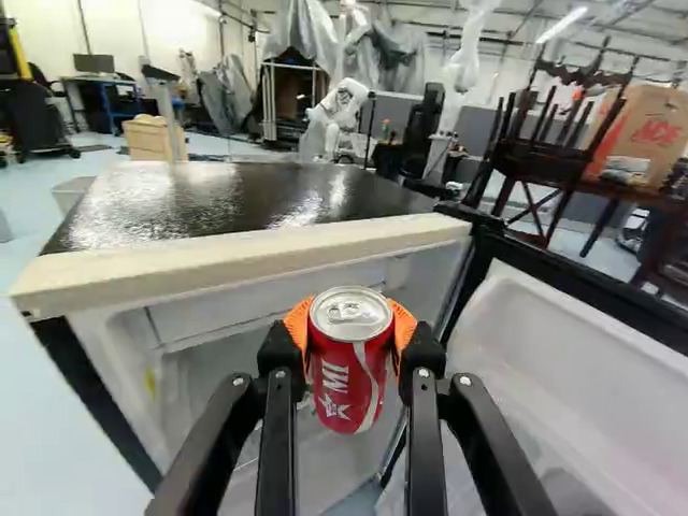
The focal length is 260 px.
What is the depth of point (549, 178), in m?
1.729
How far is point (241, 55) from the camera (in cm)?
682.2
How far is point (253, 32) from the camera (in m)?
6.389
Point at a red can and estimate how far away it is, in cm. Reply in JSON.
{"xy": [349, 317], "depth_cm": 16.4}
